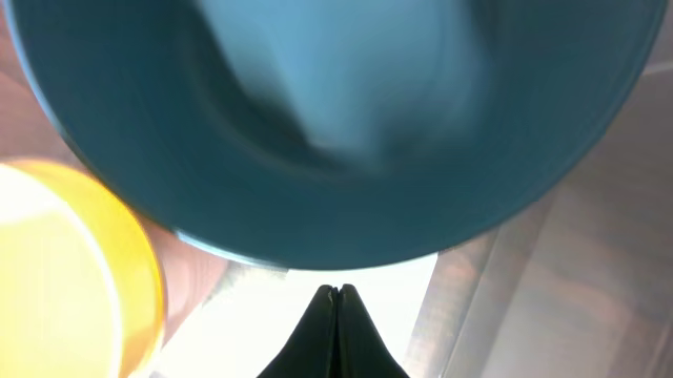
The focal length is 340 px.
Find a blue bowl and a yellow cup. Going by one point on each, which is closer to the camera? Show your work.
Blue bowl: at (461, 93), depth ≈ 13.9 cm
Yellow cup: at (92, 235), depth ≈ 8.9 cm
Depths: 8.9 < 13.9
Answer: yellow cup
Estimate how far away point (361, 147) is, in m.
0.15
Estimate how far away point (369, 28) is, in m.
0.15
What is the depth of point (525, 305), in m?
0.18
